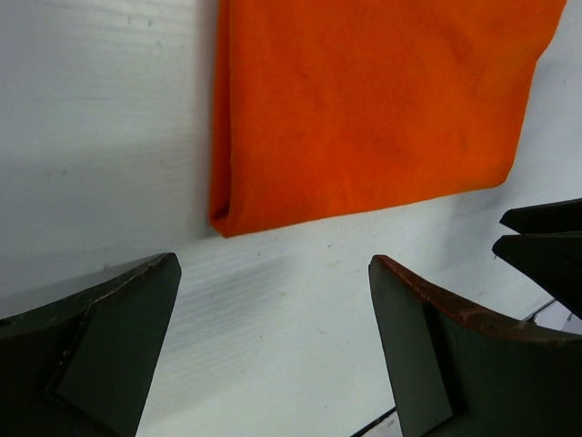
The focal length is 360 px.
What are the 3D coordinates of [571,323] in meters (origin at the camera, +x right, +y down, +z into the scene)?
(0.536, 0.189, 0.658)

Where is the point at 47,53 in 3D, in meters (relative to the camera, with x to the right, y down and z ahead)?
(-0.068, -0.048, 0.101)

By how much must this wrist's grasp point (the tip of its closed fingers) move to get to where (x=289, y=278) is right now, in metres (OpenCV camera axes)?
(0.008, 0.014, 0.047)

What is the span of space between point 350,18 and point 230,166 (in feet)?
0.255

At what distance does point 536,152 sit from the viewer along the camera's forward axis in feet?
0.992

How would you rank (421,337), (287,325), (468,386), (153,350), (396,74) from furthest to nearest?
(287,325), (396,74), (153,350), (421,337), (468,386)

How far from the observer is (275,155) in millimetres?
146

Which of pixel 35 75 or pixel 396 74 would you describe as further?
pixel 396 74

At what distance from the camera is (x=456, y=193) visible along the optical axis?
23.6 cm

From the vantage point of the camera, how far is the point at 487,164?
0.231 meters

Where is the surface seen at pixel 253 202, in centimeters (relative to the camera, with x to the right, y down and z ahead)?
(-1.3, -0.8, 14.7)

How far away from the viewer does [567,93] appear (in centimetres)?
28.9

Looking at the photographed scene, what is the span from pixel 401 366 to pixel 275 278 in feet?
0.302

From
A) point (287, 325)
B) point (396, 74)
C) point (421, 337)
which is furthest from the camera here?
point (287, 325)

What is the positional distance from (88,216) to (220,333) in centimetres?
9.1

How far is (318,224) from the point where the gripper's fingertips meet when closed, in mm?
51

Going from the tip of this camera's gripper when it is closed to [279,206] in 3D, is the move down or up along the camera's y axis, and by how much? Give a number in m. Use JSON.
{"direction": "up", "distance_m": 0.024}

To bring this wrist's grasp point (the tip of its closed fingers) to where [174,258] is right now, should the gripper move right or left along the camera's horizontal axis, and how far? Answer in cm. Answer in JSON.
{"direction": "left", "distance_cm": 4.0}

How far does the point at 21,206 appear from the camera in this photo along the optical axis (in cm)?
11.3

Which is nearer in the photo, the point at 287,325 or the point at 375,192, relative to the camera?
the point at 375,192

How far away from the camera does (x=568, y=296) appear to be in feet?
0.745

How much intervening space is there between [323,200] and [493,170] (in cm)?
14.2

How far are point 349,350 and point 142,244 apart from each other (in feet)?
0.607

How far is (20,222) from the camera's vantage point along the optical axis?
0.115 meters

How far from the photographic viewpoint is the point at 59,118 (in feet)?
0.358

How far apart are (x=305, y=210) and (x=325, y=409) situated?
0.636ft
